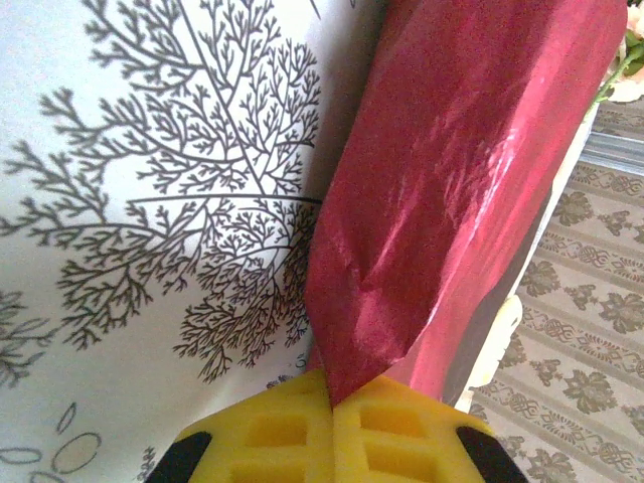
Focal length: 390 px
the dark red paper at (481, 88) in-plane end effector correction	Right: 2.5 cm / up: 6.6 cm
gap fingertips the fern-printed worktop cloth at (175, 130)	6.7 cm
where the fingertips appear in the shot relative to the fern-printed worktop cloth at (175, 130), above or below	Below
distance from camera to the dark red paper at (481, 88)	6.7 cm
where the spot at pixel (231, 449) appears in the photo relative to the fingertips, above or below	Below
